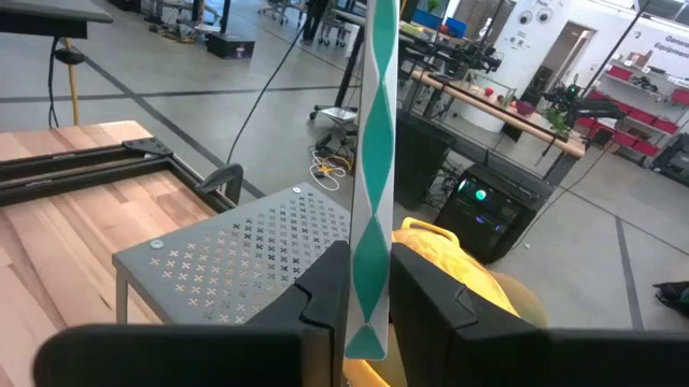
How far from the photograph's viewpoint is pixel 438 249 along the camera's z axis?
8.46 inches

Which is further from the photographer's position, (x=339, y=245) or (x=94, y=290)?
(x=94, y=290)

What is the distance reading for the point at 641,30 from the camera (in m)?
4.215

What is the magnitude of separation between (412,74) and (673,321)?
2.610 m

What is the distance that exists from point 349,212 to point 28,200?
1.428 feet

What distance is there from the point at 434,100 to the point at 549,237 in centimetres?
154.5

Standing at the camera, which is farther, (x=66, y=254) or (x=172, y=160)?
(x=172, y=160)

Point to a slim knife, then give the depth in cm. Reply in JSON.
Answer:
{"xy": [374, 129], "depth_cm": 10.0}

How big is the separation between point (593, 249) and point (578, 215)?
0.673 m

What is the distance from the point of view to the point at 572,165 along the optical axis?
2.242 m

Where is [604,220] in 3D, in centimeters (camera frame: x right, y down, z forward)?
(283.0, 26.8, 371.3)

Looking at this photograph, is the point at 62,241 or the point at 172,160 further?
the point at 172,160

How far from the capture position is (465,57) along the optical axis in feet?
9.156

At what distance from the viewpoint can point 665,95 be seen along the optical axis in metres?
4.327

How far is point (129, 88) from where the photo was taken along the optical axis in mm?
2801

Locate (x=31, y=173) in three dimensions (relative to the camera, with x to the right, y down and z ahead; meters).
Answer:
(-0.444, -0.032, 0.494)

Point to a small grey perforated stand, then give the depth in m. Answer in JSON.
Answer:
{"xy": [259, 242], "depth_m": 0.324}

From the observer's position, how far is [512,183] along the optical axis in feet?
7.604

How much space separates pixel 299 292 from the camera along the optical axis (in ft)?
0.230
